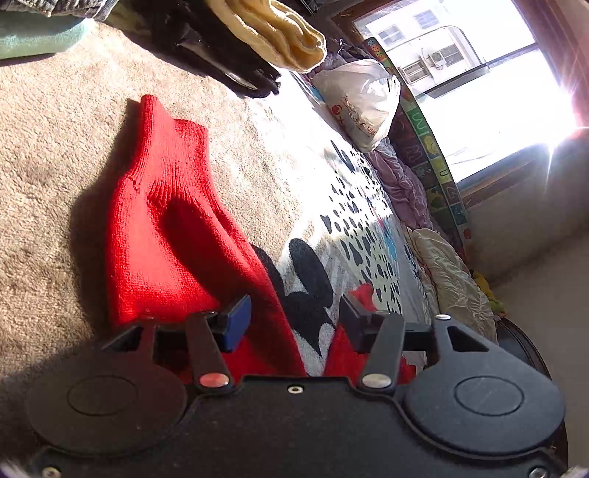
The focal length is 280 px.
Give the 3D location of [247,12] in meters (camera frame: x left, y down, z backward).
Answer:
(0.053, -0.245, -0.221)

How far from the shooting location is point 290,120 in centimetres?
45.0

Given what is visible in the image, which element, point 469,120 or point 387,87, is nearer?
point 387,87

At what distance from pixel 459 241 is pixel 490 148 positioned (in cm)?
72.2

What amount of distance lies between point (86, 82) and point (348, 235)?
39.8 cm

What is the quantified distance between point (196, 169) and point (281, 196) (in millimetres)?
129

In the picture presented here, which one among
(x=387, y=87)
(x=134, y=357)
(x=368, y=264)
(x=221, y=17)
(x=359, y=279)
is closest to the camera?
(x=134, y=357)

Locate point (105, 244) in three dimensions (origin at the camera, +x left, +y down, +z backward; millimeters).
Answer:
(90, 4, -106)

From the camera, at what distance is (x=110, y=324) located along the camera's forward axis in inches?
3.64

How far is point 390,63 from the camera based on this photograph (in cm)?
136.0

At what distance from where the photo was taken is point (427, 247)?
3.907ft

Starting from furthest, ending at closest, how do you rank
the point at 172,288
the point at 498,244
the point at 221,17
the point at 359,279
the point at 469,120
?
the point at 498,244 → the point at 469,120 → the point at 359,279 → the point at 221,17 → the point at 172,288

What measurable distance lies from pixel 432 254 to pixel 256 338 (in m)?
1.20

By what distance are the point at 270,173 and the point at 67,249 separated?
9.03 inches

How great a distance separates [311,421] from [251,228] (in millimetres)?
179

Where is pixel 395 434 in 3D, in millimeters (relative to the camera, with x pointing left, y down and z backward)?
(-21, 41, -43)

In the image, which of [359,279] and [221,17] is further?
[359,279]

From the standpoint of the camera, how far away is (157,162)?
14.0 cm

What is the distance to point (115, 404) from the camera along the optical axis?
0.147 ft

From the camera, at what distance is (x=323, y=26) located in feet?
4.46

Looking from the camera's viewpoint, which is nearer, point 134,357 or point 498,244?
point 134,357

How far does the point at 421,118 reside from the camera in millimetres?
1460

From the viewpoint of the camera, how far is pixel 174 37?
19.1cm
